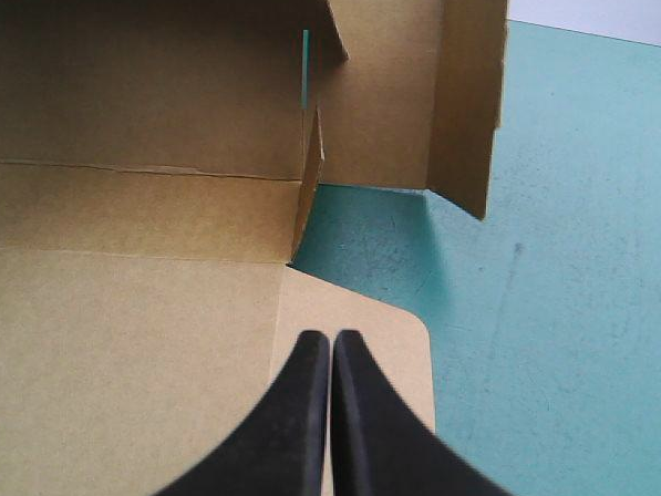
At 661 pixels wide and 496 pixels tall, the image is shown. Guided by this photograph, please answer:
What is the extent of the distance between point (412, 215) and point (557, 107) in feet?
0.695

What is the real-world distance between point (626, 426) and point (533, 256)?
12.8 cm

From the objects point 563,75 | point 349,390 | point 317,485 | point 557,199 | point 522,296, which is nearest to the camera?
point 317,485

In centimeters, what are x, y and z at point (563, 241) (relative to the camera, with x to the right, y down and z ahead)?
(17.5, -0.5, 41.8)

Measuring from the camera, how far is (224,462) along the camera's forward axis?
72 mm

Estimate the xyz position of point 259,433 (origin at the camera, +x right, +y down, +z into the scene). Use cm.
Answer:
(-1.0, 2.7, 8.0)

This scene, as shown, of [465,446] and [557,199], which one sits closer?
[465,446]

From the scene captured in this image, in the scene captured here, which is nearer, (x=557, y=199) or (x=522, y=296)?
(x=522, y=296)

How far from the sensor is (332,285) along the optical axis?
0.374 metres

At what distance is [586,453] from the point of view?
31.8 centimetres

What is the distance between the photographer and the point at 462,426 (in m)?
0.324

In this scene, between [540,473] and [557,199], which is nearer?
[540,473]

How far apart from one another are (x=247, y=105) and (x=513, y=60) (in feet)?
1.075

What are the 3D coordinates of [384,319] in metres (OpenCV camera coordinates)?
(0.036, 0.047, 0.364)

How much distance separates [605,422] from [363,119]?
0.258m

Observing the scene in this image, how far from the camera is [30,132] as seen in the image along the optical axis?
1.318ft

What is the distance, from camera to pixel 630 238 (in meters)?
0.421

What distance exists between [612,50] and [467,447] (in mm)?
492

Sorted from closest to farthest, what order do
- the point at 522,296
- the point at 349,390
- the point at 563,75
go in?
the point at 349,390 < the point at 522,296 < the point at 563,75

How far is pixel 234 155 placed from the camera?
0.417 m

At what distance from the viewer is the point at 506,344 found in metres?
0.360

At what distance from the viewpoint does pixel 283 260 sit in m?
0.388

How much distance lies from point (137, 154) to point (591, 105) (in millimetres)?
421
